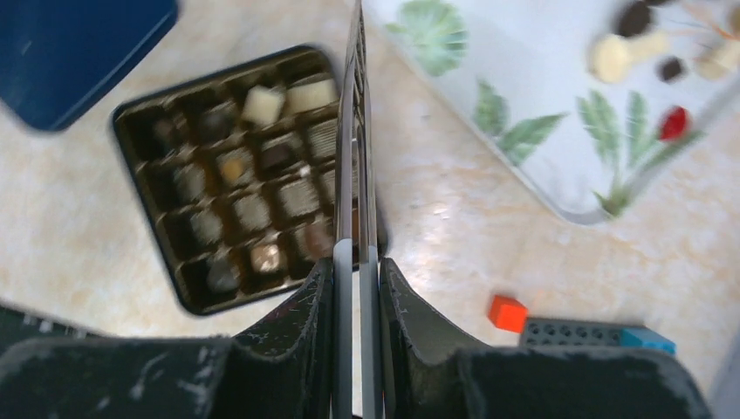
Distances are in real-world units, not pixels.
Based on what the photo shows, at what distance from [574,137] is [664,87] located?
0.310 feet

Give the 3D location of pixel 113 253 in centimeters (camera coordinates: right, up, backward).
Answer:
(-24.9, -4.0, -36.1)

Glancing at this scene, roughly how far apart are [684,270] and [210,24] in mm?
515

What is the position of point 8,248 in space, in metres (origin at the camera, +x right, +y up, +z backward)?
(-0.347, -0.035, -0.358)

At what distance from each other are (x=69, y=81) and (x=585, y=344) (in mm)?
542

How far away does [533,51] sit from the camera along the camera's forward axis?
338 mm

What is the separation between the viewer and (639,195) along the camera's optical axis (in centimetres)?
34.5

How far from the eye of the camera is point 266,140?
311 mm

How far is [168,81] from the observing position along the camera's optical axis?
0.34 metres

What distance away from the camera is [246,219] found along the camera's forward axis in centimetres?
34.7

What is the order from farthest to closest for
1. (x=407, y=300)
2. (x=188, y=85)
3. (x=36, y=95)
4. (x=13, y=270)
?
(x=13, y=270) → (x=36, y=95) → (x=188, y=85) → (x=407, y=300)

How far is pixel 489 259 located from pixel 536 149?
113mm

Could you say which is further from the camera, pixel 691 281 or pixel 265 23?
pixel 691 281

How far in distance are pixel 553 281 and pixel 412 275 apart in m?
0.14

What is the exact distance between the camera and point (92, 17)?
32.5 cm

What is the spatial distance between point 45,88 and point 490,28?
400 millimetres

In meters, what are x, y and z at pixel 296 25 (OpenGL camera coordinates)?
(-0.067, 0.168, -0.338)

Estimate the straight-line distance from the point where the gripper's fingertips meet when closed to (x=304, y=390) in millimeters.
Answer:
93

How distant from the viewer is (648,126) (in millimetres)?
351

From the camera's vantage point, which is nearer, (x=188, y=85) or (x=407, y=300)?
(x=407, y=300)

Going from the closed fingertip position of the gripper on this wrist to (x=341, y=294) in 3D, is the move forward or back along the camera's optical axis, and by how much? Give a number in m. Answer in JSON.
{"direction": "back", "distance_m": 0.035}

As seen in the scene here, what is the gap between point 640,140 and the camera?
13.89 inches

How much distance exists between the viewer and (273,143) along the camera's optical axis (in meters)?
0.31

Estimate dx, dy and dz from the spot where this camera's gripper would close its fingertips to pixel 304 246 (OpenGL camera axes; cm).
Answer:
(-5.6, -1.1, -19.3)

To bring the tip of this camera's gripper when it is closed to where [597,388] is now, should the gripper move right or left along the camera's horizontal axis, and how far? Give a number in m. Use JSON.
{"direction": "right", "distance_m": 0.023}

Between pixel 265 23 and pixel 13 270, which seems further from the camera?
pixel 13 270

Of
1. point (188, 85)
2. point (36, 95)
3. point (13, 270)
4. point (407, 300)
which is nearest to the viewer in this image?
point (407, 300)
